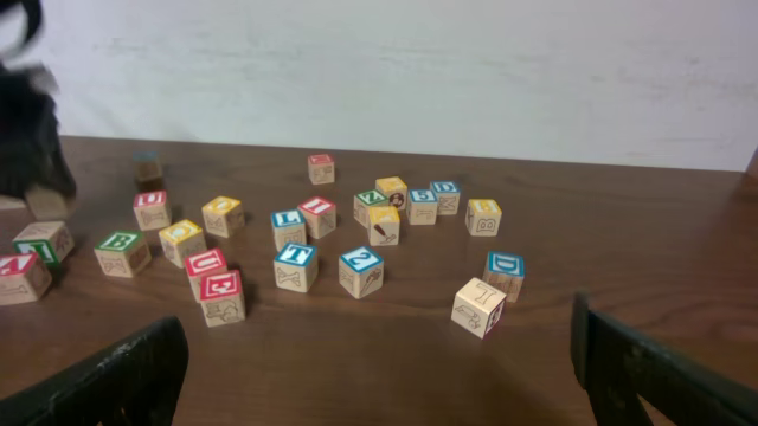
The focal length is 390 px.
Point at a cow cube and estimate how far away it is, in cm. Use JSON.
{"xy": [25, 273], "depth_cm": 31.0}
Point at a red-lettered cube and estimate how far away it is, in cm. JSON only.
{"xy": [206, 264], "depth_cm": 32.4}
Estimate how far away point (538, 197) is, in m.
0.510
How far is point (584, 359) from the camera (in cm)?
9.2
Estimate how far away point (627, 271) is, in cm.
38.3
